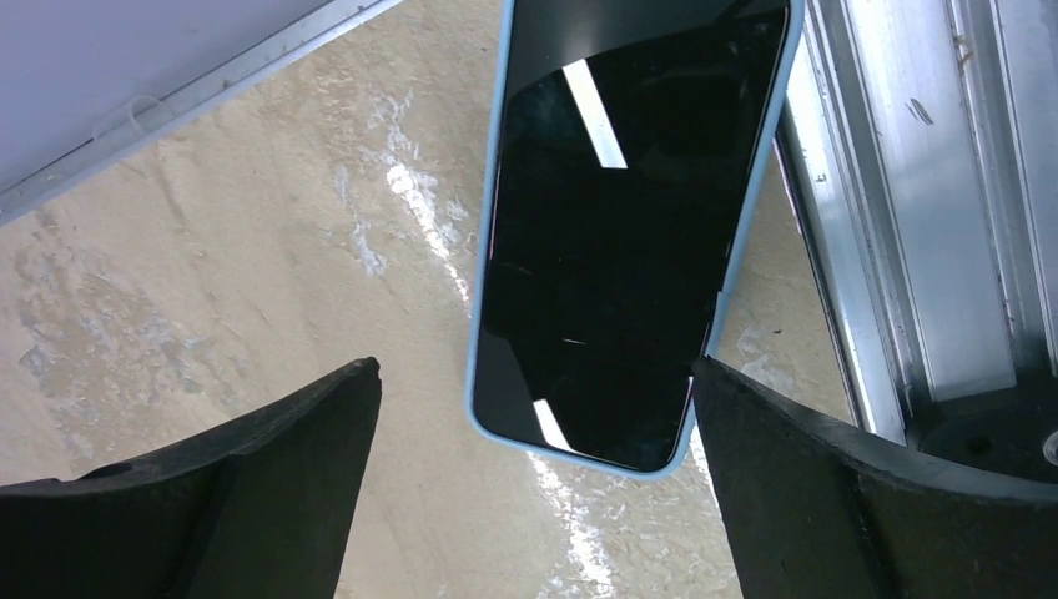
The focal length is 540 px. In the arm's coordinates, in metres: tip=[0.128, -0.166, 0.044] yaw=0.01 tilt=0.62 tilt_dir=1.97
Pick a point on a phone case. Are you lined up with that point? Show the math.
Phone case: pixel (772, 111)
Going straight down, the gripper lands at: (554, 370)
Offset right in the image ~ 0.057 m
Offset up in the image ~ 0.076 m
Image right, in the arm's axes = (cos(yaw), sin(yaw)) = (cos(0.01), sin(0.01)) = (1.000, 0.010)
Image up, in the arm's axes = (-sin(yaw), cos(yaw)) = (-0.010, 1.000)
Move = offset right * image right + offset up * image up = 0.057 * (1.000, 0.010) + 0.076 * (-0.010, 1.000) = (0.056, 0.077) m
Target = tip + move = (0.128, -0.166) + (0.056, 0.077) = (0.184, -0.089) m
Length of the move = sqrt(0.056**2 + 0.077**2) = 0.095 m
Lined up (within 0.02 m)? 0.095 >= 0.02, so no
